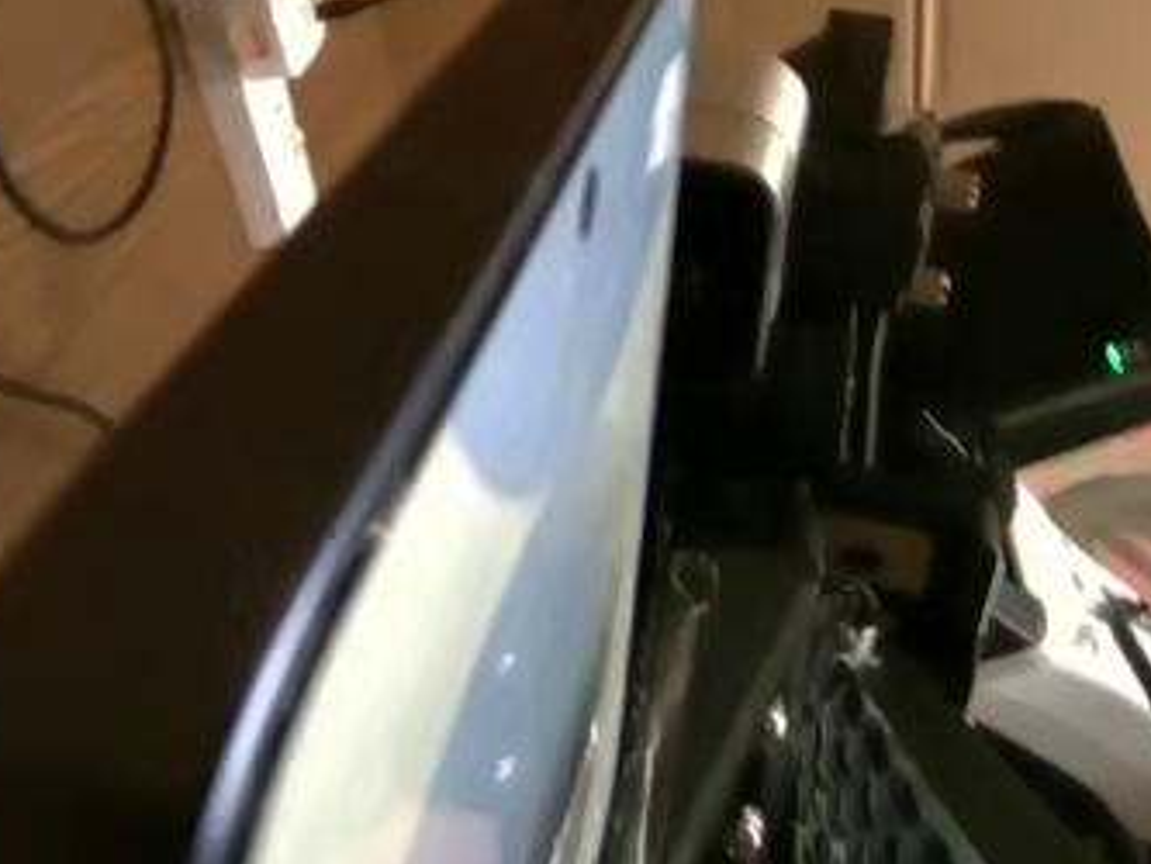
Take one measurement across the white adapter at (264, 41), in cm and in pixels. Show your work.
True size ≈ 6.8 cm
Opposite edges: (195, 63), (324, 23)
Size in the image = sqrt((324 - 195)^2 + (63 - 23)^2) = 135 px
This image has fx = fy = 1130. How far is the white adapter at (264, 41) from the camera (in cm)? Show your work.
Distance from the camera = focal length * true size / size in the image = 1130 * 6.8 / 135 = 56.9 cm
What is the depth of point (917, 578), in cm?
17.0
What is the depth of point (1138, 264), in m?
0.21
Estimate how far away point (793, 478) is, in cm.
17.1
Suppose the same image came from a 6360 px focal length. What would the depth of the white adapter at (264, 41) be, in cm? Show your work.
Distance from the camera = focal length * true size / size in the image = 6360 * 6.8 / 135 = 320.4 cm
